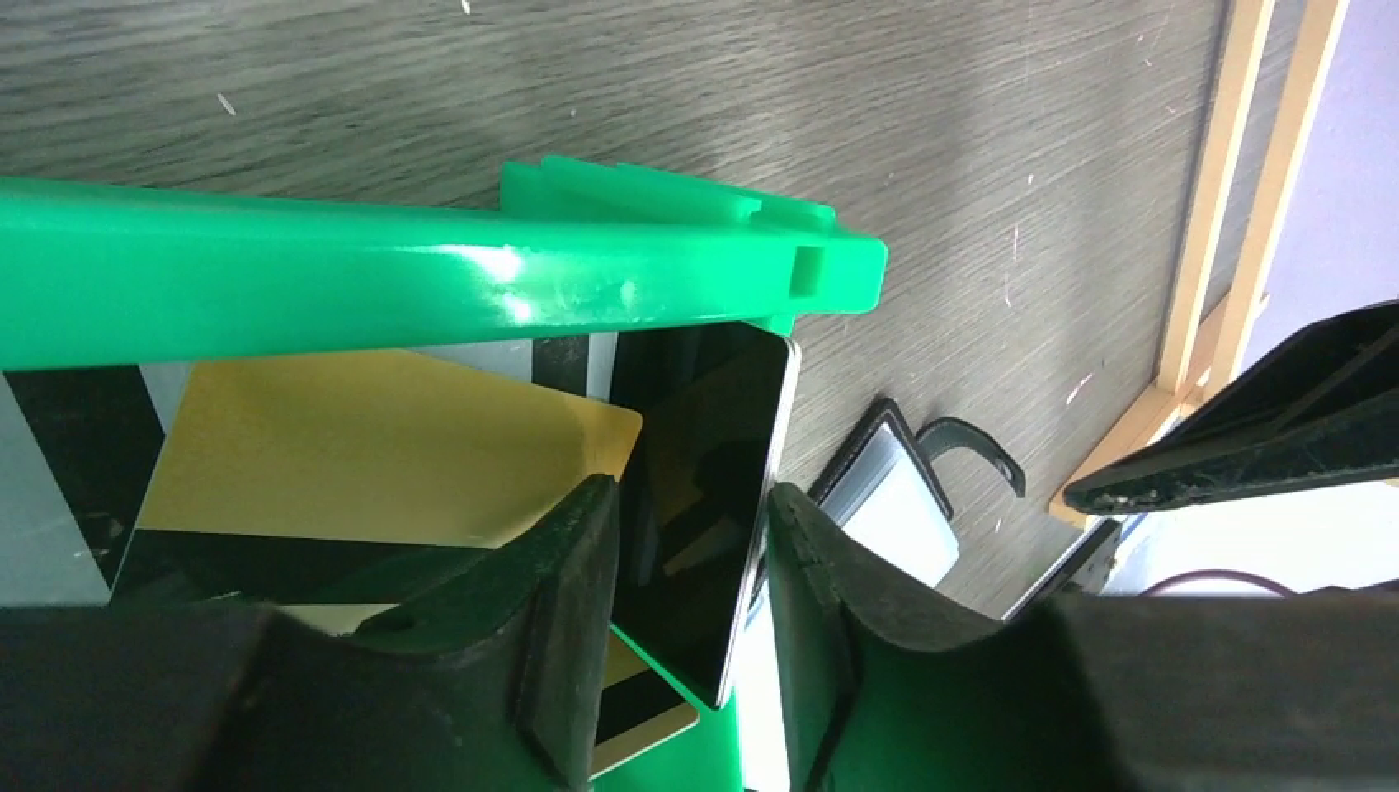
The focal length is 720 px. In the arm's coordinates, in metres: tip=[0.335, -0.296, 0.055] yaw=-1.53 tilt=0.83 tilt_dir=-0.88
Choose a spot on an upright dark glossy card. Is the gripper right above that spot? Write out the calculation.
Upright dark glossy card: at (710, 446)
Spot straight below the gripper: (687, 485)
Gap right in the picture ≈ 0.000 m
Gap up in the picture ≈ 0.011 m
Picture right, in the arm's axes = (cos(yaw), sin(yaw)) = (cos(-1.53), sin(-1.53)) = (0.041, -0.999)
Picture up, in the arm's axes = (-sin(yaw), cos(yaw)) = (0.999, 0.041)
Move = gap right · picture right + gap up · picture up = 0.000 · (0.041, -0.999) + 0.011 · (0.999, 0.041) = (0.011, 0.000) m
Goal = tip + move = (0.335, -0.296) + (0.011, 0.000) = (0.346, -0.296) m
Length of the move = √(0.011² + 0.000²) = 0.011 m
Lined up (within 0.02 m)? 0.011 < 0.02, so yes
